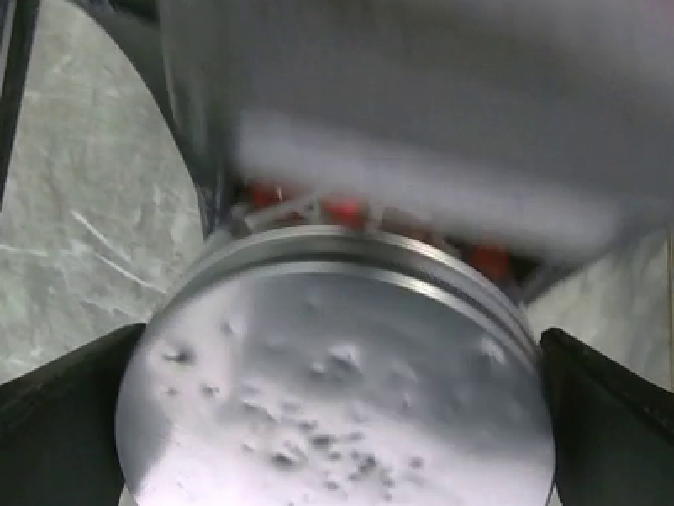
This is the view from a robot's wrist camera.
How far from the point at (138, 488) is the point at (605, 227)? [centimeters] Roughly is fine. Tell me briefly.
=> Looks like 11 cm.
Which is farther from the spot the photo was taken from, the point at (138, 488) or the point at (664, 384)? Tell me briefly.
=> the point at (664, 384)
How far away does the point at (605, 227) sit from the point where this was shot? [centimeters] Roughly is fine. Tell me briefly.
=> Maybe 5 cm.
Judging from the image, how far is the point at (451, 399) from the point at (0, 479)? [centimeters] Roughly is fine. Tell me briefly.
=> Somewhere around 7 cm.
